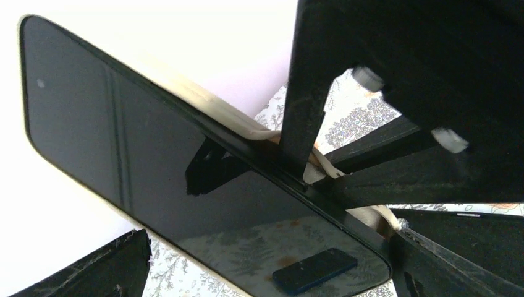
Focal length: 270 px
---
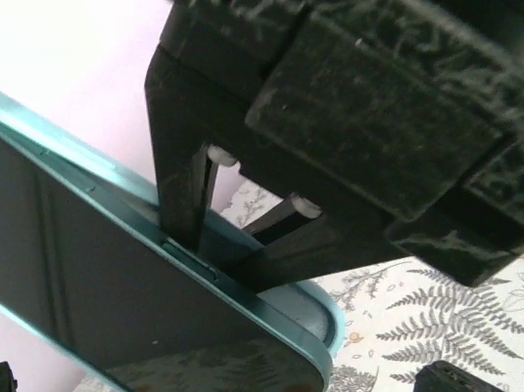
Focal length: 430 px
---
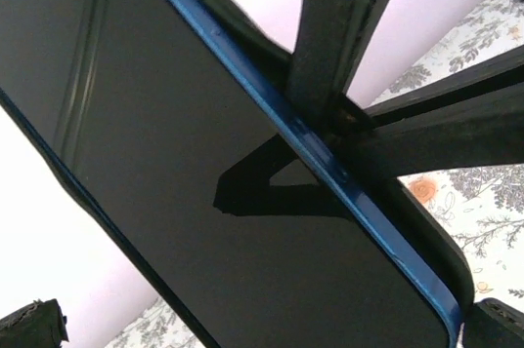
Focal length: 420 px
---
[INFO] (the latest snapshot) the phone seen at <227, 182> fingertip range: 0.034 m
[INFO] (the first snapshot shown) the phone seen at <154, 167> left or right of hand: left
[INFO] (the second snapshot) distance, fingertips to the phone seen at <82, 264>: 0.056 m
